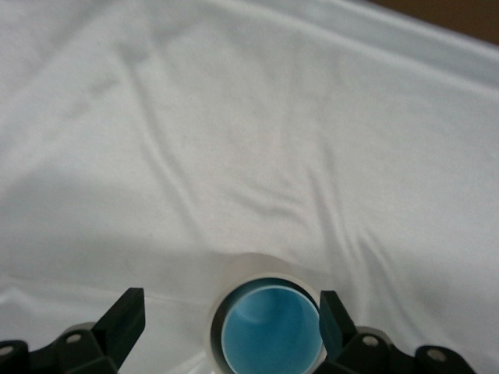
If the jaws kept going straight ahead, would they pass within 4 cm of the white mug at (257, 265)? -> yes
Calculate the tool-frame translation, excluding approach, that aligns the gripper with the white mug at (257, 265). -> right: 1.6 cm / down: 2.5 cm
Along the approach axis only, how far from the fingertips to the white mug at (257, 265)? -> around 13.6 cm
